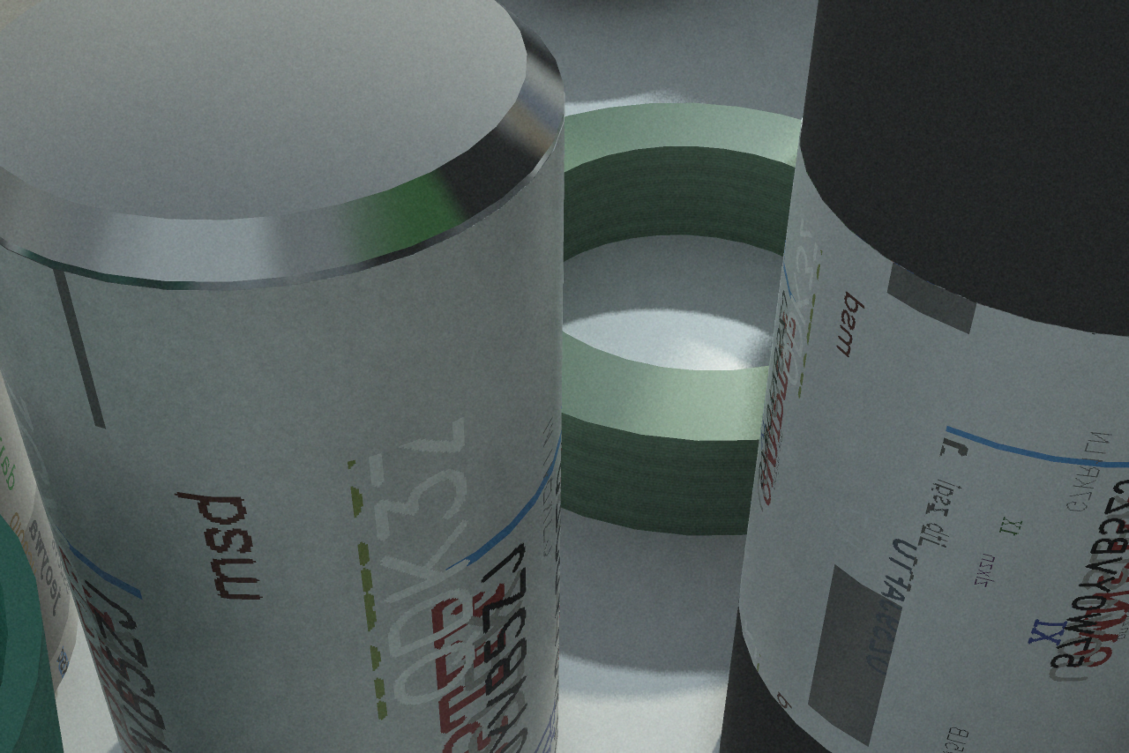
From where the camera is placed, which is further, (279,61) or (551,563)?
(551,563)

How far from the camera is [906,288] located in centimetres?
14.2

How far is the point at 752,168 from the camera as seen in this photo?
1.071 ft

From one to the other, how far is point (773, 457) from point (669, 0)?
28.0 centimetres

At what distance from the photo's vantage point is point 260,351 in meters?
0.139

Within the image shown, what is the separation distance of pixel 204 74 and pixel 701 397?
131 millimetres

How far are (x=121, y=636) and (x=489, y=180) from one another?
75 mm

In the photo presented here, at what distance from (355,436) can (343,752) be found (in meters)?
0.052

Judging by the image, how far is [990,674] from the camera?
0.166 m

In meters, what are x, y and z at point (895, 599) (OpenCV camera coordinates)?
(0.037, 0.025, 0.165)

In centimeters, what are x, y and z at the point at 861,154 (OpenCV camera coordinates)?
(2.8, -2.1, 14.0)

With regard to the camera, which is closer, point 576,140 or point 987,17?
point 987,17

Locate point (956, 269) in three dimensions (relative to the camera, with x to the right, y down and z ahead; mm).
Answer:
(36, -10, 137)

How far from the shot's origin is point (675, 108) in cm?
33.8

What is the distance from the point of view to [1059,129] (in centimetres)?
12.3

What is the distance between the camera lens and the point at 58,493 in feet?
0.540

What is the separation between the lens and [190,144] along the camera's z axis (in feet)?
0.471

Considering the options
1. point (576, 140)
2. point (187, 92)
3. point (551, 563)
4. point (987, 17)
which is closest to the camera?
point (987, 17)

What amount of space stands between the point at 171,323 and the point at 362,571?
0.039 metres

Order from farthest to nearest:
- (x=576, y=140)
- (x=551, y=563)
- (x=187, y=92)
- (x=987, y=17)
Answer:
(x=576, y=140), (x=551, y=563), (x=187, y=92), (x=987, y=17)

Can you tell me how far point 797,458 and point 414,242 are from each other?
0.184 feet

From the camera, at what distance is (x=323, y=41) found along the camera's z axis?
6.27 inches
